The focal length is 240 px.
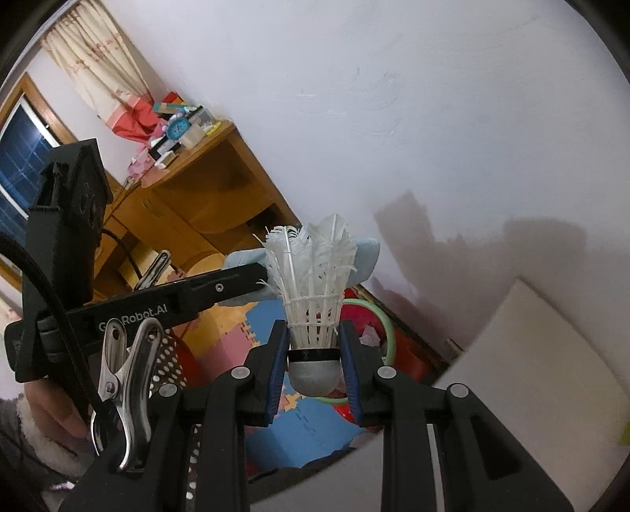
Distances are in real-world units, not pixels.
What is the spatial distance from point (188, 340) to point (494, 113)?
1660 mm

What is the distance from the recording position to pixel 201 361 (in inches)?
47.93

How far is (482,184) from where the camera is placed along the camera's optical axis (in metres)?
0.16

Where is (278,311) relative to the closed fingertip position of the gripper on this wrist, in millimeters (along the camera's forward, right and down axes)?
(1071, -205, 203)

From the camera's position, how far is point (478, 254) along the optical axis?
0.770 ft

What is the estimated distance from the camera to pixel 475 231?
0.21 metres

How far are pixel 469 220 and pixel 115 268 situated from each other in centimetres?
236.1

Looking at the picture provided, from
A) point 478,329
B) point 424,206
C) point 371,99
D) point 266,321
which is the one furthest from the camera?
point 266,321

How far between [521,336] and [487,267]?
9.6 centimetres

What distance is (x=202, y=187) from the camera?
108.6 cm

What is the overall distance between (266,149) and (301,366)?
0.65 m

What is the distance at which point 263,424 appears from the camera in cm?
6.6

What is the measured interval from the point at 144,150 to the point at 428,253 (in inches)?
53.12

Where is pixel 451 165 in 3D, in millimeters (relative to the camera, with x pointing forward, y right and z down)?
(182, 119, -88)

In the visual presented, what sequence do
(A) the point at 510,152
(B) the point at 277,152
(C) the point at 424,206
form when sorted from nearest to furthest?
(A) the point at 510,152 → (C) the point at 424,206 → (B) the point at 277,152

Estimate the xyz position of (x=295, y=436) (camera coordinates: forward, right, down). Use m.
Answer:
(0.841, -0.101, 0.736)

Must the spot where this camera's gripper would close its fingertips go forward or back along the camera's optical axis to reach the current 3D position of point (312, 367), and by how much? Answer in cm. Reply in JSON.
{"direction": "back", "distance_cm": 2.5}

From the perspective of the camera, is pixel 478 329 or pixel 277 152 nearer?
pixel 478 329

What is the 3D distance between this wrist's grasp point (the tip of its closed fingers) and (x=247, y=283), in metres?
0.07

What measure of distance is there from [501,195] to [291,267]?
0.585ft

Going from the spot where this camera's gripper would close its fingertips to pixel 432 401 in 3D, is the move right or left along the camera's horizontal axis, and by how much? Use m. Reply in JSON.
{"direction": "right", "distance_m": 0.038}

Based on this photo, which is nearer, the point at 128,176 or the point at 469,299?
the point at 469,299

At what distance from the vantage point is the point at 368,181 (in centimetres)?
33.1

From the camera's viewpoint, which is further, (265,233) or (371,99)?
(265,233)

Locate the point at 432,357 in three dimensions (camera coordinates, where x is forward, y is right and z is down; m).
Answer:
(0.739, 0.397, 0.327)

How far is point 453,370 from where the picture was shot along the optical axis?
0.18m

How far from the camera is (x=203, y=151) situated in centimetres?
67.9
